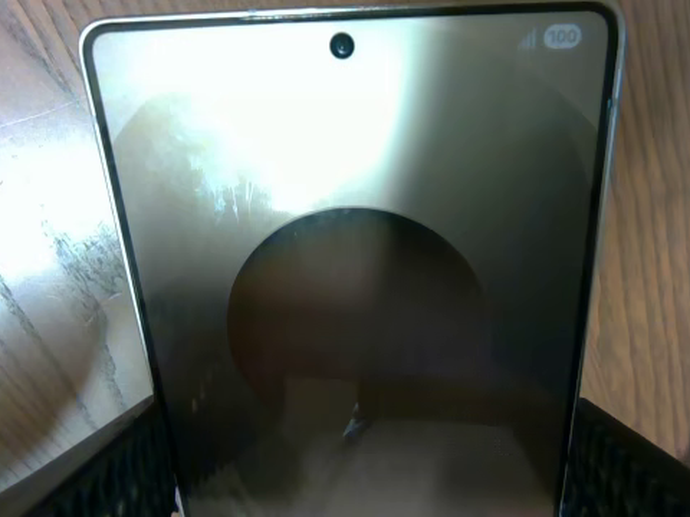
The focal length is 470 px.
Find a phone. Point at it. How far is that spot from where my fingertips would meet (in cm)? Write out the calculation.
Where the fingertips would meet: pixel (373, 424), depth ≈ 9.5 cm
Phone: pixel (357, 151), depth ≈ 6.7 cm
Forward = object depth − fingertip depth = 6.7 − 9.5 = -2.8 cm
Right of the fingertips ≈ -0.2 cm
Down from the fingertips ≈ -4.9 cm
Straight-line distance = √(forward² + right² + down²) = √((-2.8)² + (-0.2)² + (-4.9)²) = 5.6 cm
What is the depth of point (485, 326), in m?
0.076
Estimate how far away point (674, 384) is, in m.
0.311
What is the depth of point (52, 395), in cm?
23.0
